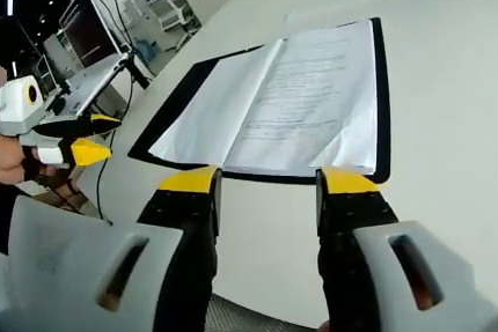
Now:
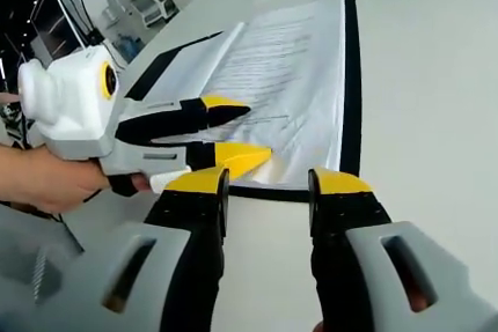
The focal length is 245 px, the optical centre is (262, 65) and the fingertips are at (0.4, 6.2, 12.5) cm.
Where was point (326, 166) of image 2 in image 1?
[365, 165]
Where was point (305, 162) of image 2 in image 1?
[346, 162]
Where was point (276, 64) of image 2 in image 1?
[317, 78]
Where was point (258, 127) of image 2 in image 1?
[310, 130]
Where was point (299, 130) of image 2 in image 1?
[343, 133]
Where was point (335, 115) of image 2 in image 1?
[371, 122]
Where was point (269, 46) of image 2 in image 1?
[309, 63]
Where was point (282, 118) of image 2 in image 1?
[329, 123]
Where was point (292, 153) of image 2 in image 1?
[337, 153]
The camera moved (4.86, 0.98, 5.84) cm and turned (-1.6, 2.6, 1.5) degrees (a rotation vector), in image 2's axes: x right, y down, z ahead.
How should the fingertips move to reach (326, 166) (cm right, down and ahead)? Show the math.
Same point in image 1: (365, 165)
Lens distortion: too large to triangulate
Depth by eye ≈ 15.9 cm
Right of the camera ≈ 4.5 cm
Down from the camera ≈ 7.1 cm
From the fingertips = (right, down, depth) - fingertips = (4.5, 7.1, 15.9) - (0.4, 6.2, 12.5) = (4.1, 0.9, 3.4) cm
Between the fingers? no
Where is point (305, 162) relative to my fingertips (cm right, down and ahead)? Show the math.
Same point in image 1: (346, 162)
Lens distortion: too large to triangulate
Depth by eye ≈ 16.8 cm
Right of the camera ≈ 3.1 cm
Down from the camera ≈ 7.1 cm
From the fingertips = (right, down, depth) - fingertips = (3.1, 7.1, 16.8) - (0.4, 6.2, 12.5) = (2.7, 0.9, 4.3) cm
Between the fingers? no
